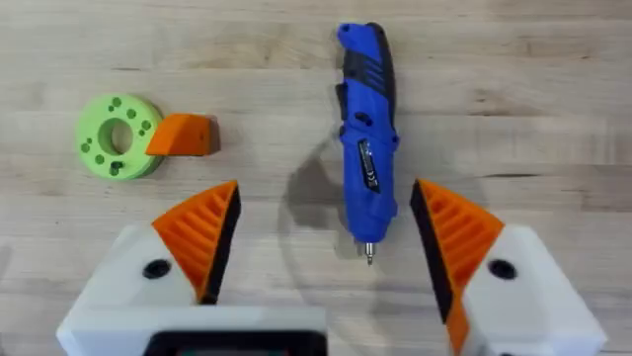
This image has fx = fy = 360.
**How long is the screwdriver near [365, 138] at its longest point?**
The physical length of the screwdriver near [365, 138] comes to roughly 0.199 m.

**What's the screwdriver near [365, 138]'s width?**
A gripper closing on the screwdriver near [365, 138] needs an opening of about 0.053 m.

